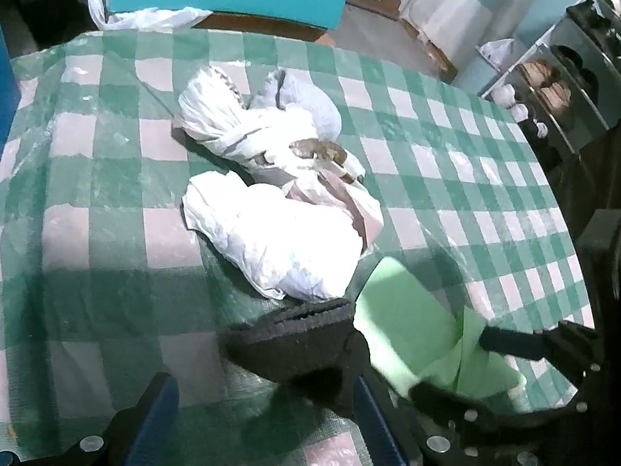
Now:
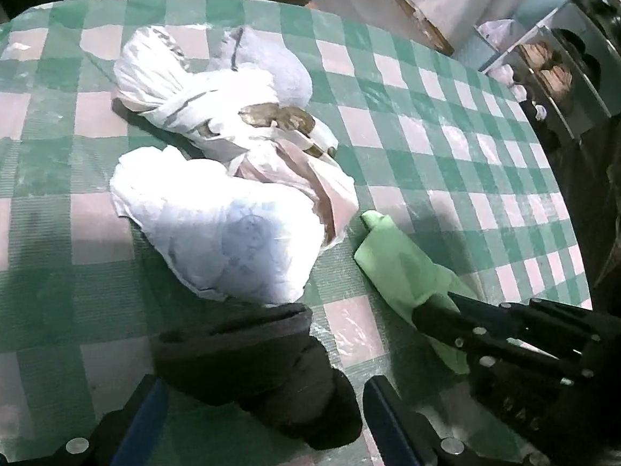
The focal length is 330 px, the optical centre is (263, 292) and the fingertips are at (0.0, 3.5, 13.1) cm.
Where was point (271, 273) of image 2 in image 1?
[325, 274]
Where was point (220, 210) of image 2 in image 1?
[284, 225]
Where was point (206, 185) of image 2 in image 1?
[270, 205]
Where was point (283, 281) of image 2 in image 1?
[334, 281]
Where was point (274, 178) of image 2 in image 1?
[318, 200]
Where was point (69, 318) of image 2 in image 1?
[146, 313]
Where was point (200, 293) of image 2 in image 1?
[264, 292]
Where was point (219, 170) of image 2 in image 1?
[279, 194]
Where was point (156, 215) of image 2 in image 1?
[228, 228]
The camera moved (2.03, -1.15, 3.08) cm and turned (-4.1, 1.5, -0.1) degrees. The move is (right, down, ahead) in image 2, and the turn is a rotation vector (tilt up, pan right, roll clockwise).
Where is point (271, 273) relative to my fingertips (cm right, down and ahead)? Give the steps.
Same point in image 1: (325, 274)
Lens distortion: small
With the camera's turn undone = (325, 274) rotated by (4.1, -1.5, 0.1) degrees = (317, 250)
Disparity in x = 317 - 271 = 46 px
Pixels from centre = 317 - 263 = 54 px
Depth = (focal length * move right - pixels from centre * move ahead) / disparity = (330 * 2.03 - 54 * 3.08) / 46 = (669.9 - 166.32) / 46 = 503.58 / 46 = 10.9 cm
Right of the camera = (x - centre x) * depth / focal length = (271 - 263) * 10.9 / 330 = 0.3 cm
Down from the camera = (y - centre y) * depth / focal length = (273 - 292) * 10.9 / 330 = -0.6 cm
Offset = (right, down, depth) - fingertips = (0.3, -0.6, 10.9) - (0.0, 3.5, 13.1) = (0.3, -4.1, -2.2) cm
Would closing now pinch that exact spot? no
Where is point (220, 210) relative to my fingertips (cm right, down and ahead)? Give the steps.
Same point in image 1: (284, 225)
Lens distortion: small
With the camera's turn undone = (284, 225) rotated by (4.1, -1.5, 0.1) degrees = (276, 200)
Disparity in x = 276 - 220 = 56 px
Pixels from centre = 276 - 263 = 13 px
Depth = (focal length * move right - pixels from centre * move ahead) / disparity = (330 * 2.03 - 13 * 3.08) / 56 = (669.9 - 40.04) / 56 = 629.86 / 56 = 11.2 cm
Right of the camera = (x - centre x) * depth / focal length = (220 - 263) * 11.2 / 330 = -1.5 cm
Down from the camera = (y - centre y) * depth / focal length = (210 - 292) * 11.2 / 330 = -2.8 cm
Offset = (right, down, depth) - fingertips = (-1.5, -2.8, 11.2) - (0.0, 3.5, 13.1) = (-1.5, -6.3, -1.9) cm
Would closing now pinch that exact spot? no
